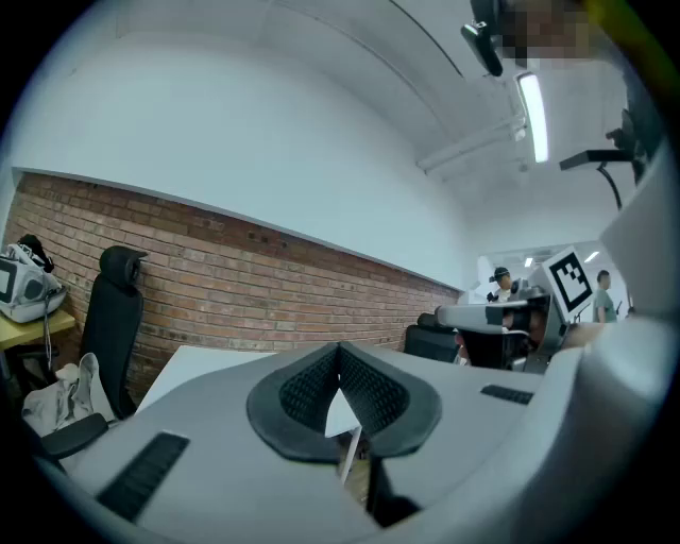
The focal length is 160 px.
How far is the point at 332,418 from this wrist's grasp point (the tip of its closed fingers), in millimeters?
502

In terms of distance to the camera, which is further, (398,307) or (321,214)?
(398,307)

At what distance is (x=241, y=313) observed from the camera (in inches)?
28.89

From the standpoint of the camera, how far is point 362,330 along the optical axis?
1182mm

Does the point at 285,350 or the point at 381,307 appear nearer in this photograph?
the point at 285,350

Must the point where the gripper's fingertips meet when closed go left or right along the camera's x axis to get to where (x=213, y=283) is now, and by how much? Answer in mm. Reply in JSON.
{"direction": "left", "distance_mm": 628}

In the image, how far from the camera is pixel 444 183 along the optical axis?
7.116 ft

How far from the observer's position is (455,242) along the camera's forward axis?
2.188 metres

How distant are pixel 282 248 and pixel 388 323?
108.5 centimetres

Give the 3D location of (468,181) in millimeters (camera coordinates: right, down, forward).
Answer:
(2112, -1459, 2020)

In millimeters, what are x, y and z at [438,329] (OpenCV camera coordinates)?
(907, 557, 1289)

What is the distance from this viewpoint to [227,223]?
71.2 centimetres

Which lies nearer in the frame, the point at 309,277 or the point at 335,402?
the point at 335,402

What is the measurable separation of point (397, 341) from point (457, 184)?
2.686 meters

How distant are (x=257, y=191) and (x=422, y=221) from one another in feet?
5.082

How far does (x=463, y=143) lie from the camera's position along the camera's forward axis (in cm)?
119.3

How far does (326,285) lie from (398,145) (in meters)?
1.716

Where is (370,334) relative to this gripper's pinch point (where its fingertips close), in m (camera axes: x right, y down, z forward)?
(0.239, 0.468, 1.116)

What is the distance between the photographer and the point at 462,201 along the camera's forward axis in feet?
8.276

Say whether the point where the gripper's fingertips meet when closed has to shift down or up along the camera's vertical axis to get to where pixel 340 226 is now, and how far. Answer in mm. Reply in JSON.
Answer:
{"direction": "up", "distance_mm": 311}

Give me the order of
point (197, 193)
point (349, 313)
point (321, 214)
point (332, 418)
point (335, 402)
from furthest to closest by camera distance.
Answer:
point (349, 313) → point (321, 214) → point (197, 193) → point (335, 402) → point (332, 418)

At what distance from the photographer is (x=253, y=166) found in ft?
2.158

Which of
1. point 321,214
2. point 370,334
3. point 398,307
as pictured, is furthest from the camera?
point 398,307

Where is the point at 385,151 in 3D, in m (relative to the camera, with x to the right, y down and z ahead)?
(0.430, -1.119, 1.284)

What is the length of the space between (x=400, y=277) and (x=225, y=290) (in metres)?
1.384

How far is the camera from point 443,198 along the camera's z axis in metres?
2.047

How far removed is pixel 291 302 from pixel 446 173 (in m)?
2.842
